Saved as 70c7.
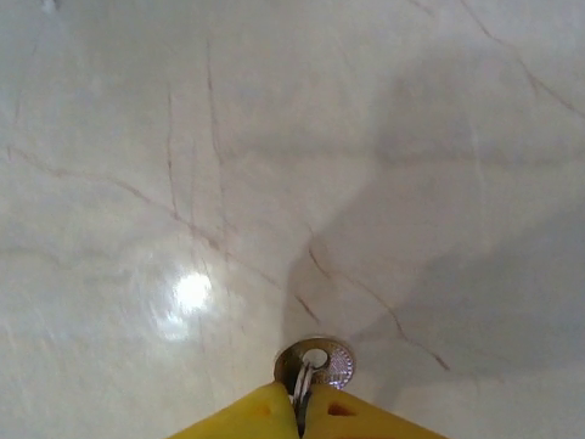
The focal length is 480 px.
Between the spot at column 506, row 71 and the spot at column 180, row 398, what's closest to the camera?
the spot at column 506, row 71
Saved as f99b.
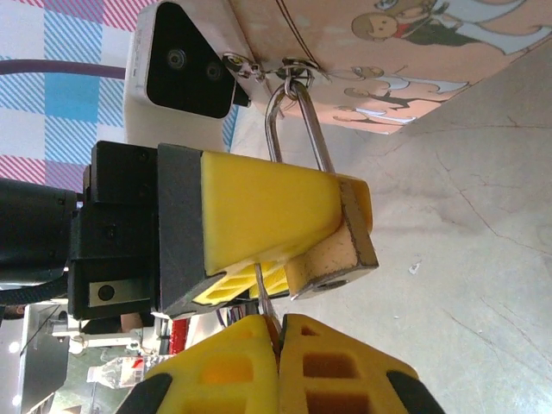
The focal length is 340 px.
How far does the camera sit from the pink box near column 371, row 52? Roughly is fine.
about 99 millimeters
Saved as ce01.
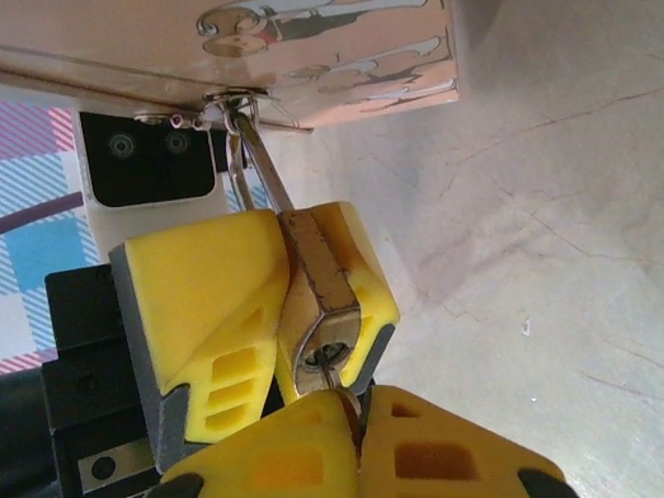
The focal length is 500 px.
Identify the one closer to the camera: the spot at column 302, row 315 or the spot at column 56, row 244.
the spot at column 302, row 315
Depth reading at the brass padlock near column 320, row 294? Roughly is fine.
about 88 millimeters
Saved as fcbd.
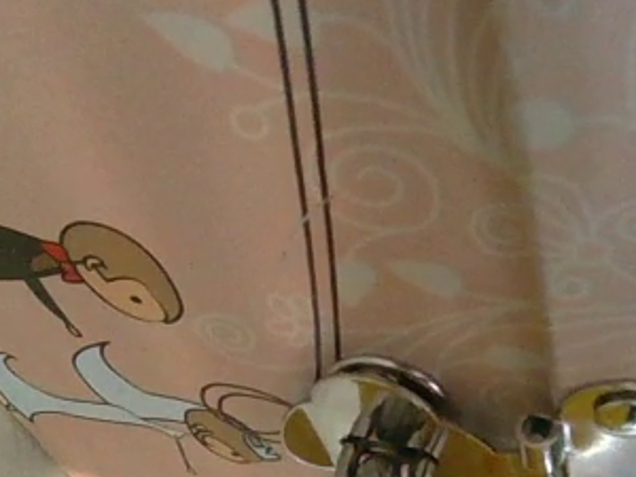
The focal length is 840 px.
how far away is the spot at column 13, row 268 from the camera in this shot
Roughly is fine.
about 86 millimeters
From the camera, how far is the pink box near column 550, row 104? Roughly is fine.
about 56 millimeters
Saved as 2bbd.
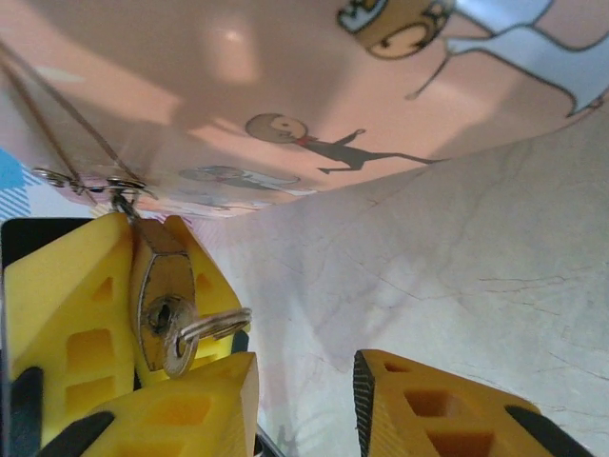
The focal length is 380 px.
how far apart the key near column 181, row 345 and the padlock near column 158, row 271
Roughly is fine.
about 20 millimeters
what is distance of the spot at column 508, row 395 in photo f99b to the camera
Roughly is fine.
about 146 millimeters
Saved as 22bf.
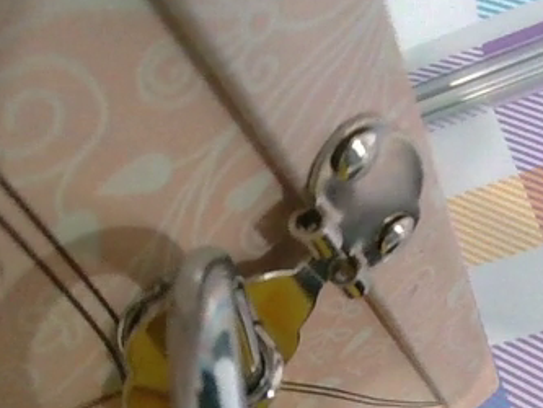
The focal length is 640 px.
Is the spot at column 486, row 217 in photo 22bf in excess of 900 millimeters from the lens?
no
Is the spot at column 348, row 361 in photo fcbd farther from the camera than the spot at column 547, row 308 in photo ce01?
no
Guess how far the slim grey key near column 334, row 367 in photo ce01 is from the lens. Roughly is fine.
about 103 millimeters
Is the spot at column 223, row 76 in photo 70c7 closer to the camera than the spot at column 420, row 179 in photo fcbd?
no
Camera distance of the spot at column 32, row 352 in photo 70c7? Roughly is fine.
about 107 millimeters
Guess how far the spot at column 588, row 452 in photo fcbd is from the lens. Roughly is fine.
about 75 millimeters
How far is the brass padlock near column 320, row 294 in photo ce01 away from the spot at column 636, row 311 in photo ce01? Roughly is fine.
about 129 millimeters
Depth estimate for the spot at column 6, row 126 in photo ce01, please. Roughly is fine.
about 630 millimeters
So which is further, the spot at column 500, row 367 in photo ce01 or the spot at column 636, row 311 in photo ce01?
the spot at column 500, row 367 in photo ce01
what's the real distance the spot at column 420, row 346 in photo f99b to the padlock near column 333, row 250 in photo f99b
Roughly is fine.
about 143 millimeters
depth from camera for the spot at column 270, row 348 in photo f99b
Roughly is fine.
about 72 millimeters
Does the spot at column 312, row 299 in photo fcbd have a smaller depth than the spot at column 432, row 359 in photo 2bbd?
yes
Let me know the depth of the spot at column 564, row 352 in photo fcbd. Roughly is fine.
about 70 millimeters
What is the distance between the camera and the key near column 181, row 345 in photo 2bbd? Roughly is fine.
about 88 millimeters
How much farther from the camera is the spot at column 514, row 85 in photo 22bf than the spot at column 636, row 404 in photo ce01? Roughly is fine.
559 millimeters
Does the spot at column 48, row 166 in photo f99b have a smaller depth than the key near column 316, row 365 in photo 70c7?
no
